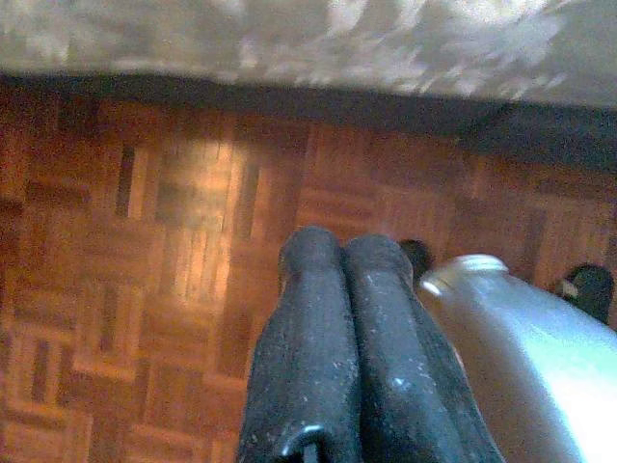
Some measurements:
Range to the reddish-brown parquet floor at (x=155, y=251)?
Depth: 28.4 in.

Range to point (x=564, y=190)?
Depth: 24.4 in.

Range to point (x=341, y=173)?
Depth: 26.3 in.

Range to point (x=146, y=238)?
Depth: 28.4 in.

Range to point (x=179, y=421)?
Depth: 29.3 in.

Range to point (x=446, y=52)?
Depth: 11.5 in.

Farther one, point (x=599, y=40) or point (x=218, y=431)?
Point (x=218, y=431) is further.

